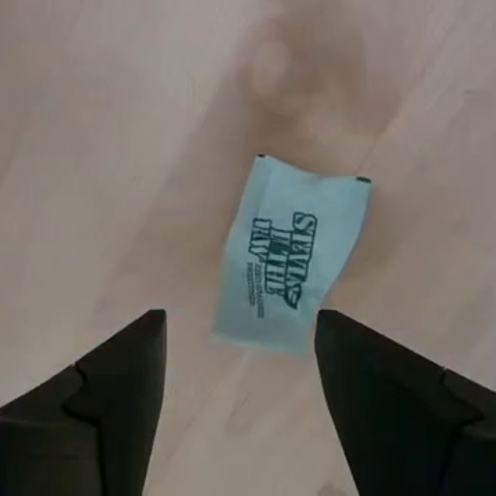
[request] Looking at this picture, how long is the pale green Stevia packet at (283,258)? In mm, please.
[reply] Around 54 mm long.
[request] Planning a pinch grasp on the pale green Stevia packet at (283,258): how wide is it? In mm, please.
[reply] Around 35 mm, I'd say.
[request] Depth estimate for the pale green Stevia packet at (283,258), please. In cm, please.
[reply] Somewhere near 13.3 cm.
